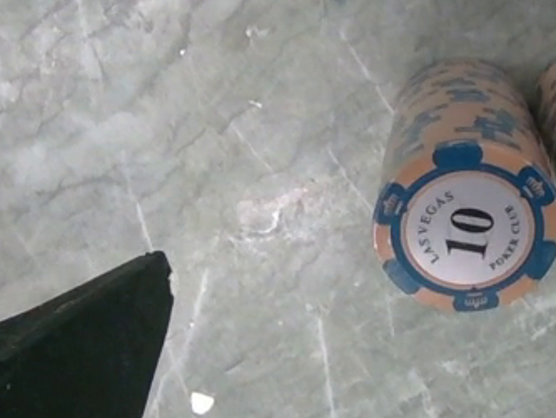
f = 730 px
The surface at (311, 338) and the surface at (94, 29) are 120mm apart.
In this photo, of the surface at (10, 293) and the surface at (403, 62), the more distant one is the surface at (10, 293).
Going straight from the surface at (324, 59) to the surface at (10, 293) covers 138mm.
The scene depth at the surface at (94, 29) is 216mm.
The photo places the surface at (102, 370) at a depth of 122mm.
